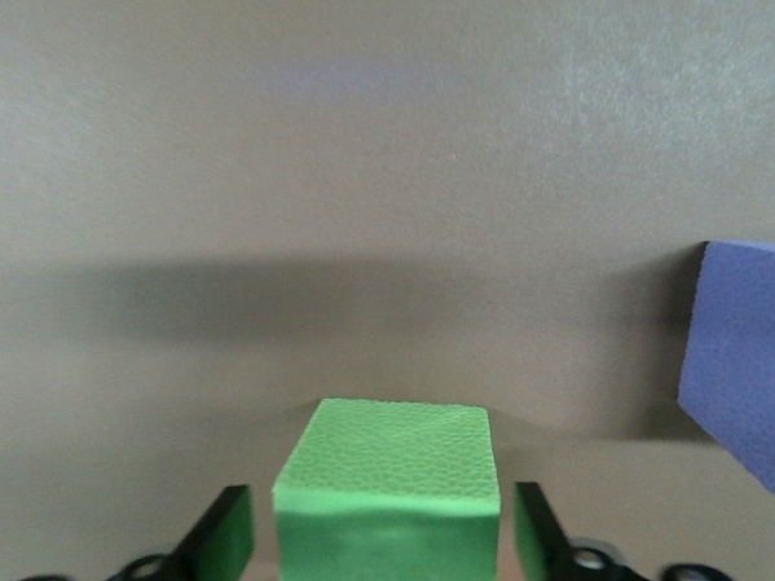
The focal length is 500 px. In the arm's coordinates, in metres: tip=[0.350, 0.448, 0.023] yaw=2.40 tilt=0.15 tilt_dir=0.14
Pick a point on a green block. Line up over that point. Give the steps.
Green block: at (386, 497)
Going straight down, the gripper lands at: (384, 494)
Gap right in the picture ≈ 0.007 m
Gap up in the picture ≈ 0.022 m
Picture right, in the arm's axes = (cos(yaw), sin(yaw)) = (cos(2.40), sin(2.40)) = (-0.737, 0.675)
Picture up, in the arm's axes = (-sin(yaw), cos(yaw)) = (-0.675, -0.737)
Move = gap right * picture right + gap up * picture up = 0.007 * (-0.737, 0.675) + 0.022 * (-0.675, -0.737) = (-0.020, -0.011) m
Target = tip + move = (0.350, 0.448) + (-0.020, -0.011) = (0.330, 0.437) m
Distance to move = sqrt((-0.020)^2 + (-0.011)^2) = 0.023 m
Already lined up (within 0.02 m)? 0.023 >= 0.02, so no
